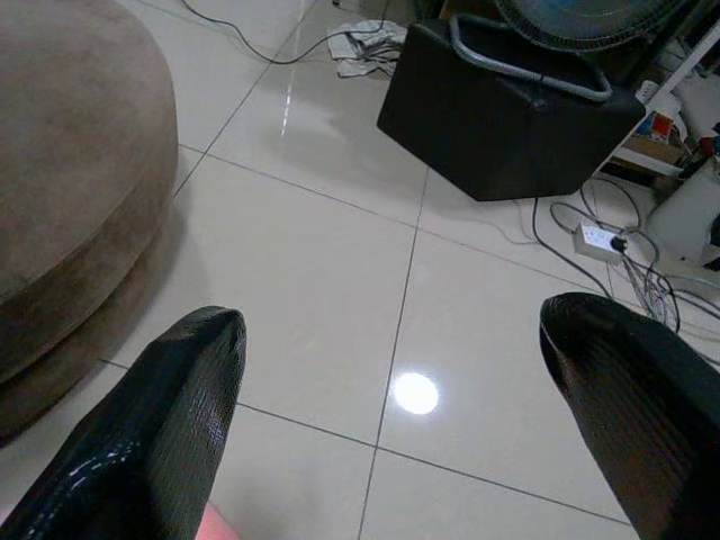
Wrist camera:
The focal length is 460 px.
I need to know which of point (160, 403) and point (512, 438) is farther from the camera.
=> I think point (512, 438).
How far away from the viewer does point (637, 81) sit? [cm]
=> Approximately 130.2 cm.
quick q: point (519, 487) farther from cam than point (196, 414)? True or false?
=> true
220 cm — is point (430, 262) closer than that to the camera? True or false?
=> true
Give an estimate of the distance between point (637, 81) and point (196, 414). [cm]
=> Close to 157.8 cm.
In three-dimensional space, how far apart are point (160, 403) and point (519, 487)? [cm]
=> Around 90.9 cm, point to point.
